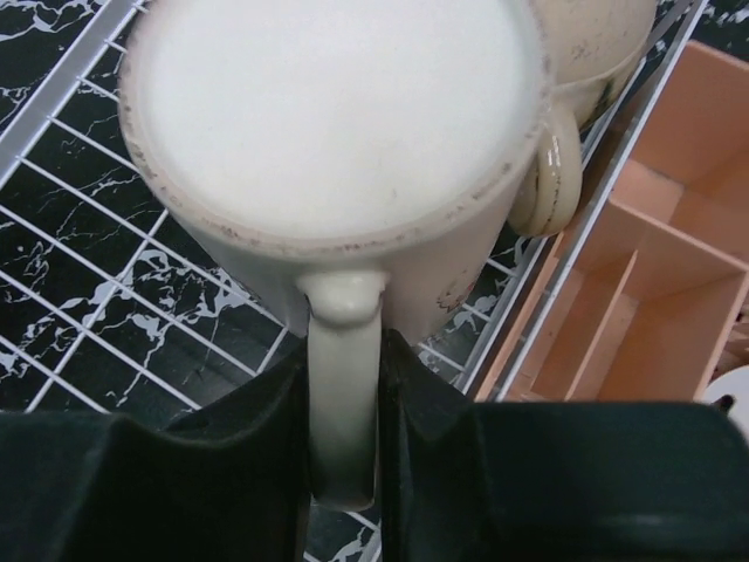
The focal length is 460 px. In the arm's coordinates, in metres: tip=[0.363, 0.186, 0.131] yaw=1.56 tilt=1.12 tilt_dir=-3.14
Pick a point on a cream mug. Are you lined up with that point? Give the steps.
Cream mug: at (339, 145)
Spot straight below the gripper: (350, 337)
Offset right in the image ≈ 0.001 m
Offset up in the image ≈ 0.034 m
Image right, in the arm's axes = (cos(yaw), sin(yaw)) = (cos(1.56), sin(1.56)) = (0.011, 1.000)
Image up, in the arm's axes = (-sin(yaw), cos(yaw)) = (-1.000, 0.011)
Move = offset right × image right + offset up × image up = 0.001 × (0.011, 1.000) + 0.034 × (-1.000, 0.011) = (-0.034, 0.001) m
Target = tip + move = (0.363, 0.186) + (-0.034, 0.001) = (0.329, 0.187) m
Length of the move = √((-0.034)² + 0.001²) = 0.034 m
Lined up (within 0.02 m)? 0.034 ≥ 0.02, so no
